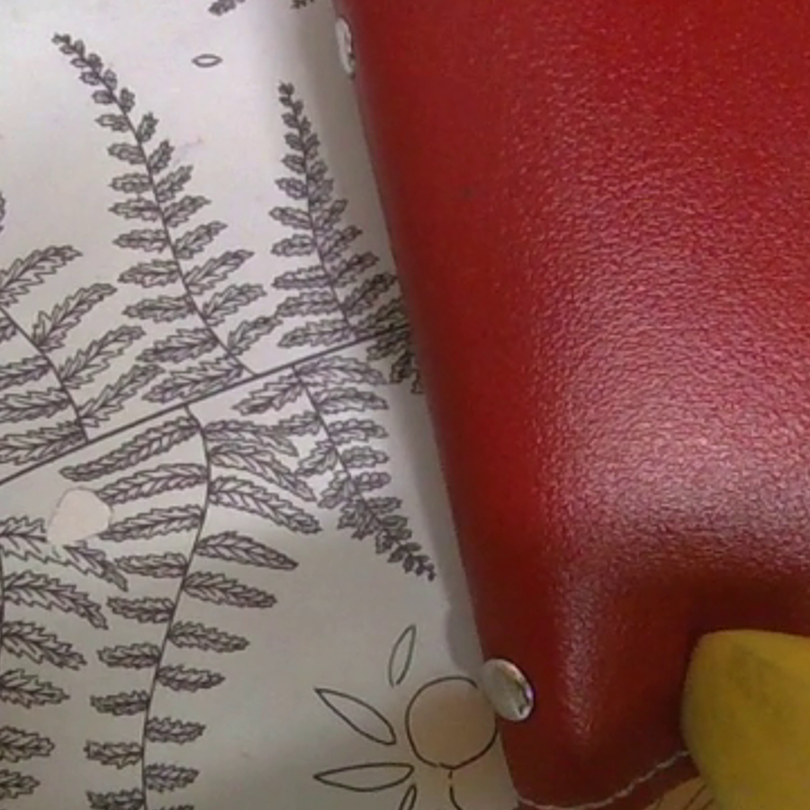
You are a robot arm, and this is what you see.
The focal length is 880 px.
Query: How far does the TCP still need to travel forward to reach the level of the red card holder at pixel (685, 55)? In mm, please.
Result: around 26 mm
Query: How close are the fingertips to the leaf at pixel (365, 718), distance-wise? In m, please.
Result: around 0.011 m
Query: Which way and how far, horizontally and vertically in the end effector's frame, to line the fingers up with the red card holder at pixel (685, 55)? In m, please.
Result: right by 0.038 m and up by 0.060 m
